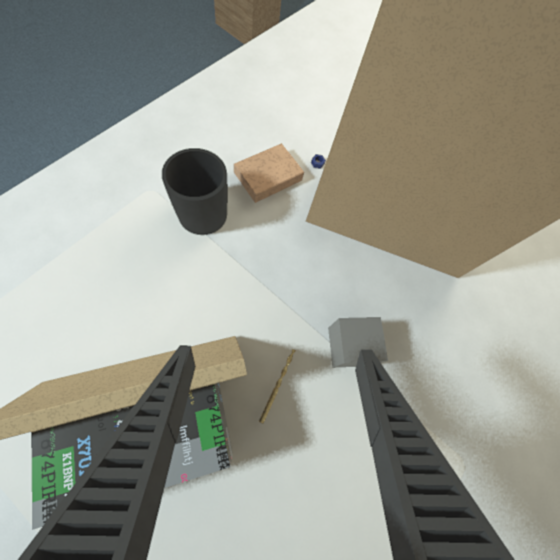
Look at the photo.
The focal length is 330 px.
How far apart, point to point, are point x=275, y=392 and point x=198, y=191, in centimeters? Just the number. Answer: 19
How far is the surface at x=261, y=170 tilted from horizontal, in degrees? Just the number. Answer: 0
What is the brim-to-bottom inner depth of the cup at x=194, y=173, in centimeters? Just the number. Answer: 5
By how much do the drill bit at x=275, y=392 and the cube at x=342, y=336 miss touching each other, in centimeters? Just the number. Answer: 3
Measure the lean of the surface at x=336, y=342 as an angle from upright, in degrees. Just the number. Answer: 0
